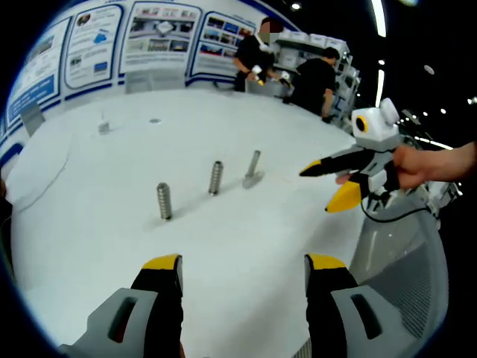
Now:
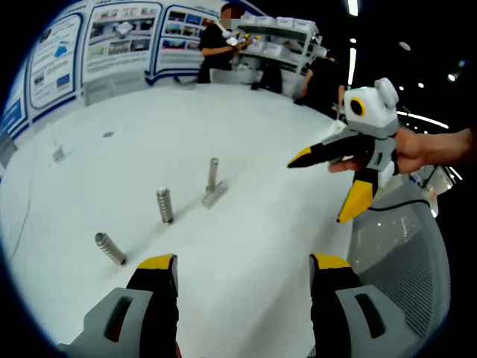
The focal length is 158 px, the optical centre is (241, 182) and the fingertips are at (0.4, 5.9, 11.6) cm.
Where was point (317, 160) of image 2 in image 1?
[325, 171]
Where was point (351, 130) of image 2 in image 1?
[358, 146]
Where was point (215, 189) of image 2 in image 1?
[253, 176]
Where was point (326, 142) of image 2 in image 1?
[334, 156]
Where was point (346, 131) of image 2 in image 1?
[354, 147]
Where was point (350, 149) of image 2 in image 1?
[356, 164]
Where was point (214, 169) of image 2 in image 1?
[256, 159]
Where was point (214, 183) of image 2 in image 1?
[253, 171]
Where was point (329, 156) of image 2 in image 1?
[336, 169]
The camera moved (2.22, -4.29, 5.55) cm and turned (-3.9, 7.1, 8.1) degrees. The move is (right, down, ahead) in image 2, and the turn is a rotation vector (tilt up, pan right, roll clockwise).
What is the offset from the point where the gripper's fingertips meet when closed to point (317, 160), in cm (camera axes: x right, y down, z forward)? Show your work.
Same point in image 1: (325, 171)
Lens distortion: too large to triangulate
Depth by eye ~ 22.6 cm
Right of the camera ~ 11.9 cm
Down from the camera ~ -3.4 cm
From the fingertips = (right, down, depth) - fingertips = (11.9, -3.4, 22.6) - (0.4, 5.9, 11.6) = (11.5, -9.3, 11.0) cm
Would the fingertips close on that exact spot? no
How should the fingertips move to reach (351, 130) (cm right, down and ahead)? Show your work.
Same point in image 1: (358, 146)
Lens distortion: too large to triangulate
Depth by eye ~ 19.1 cm
Right of the camera ~ 17.0 cm
Down from the camera ~ -7.9 cm
From the fingertips = (right, down, depth) - fingertips = (17.0, -7.9, 19.1) - (0.4, 5.9, 11.6) = (16.6, -13.8, 7.5) cm
Would the fingertips close on that exact spot? no
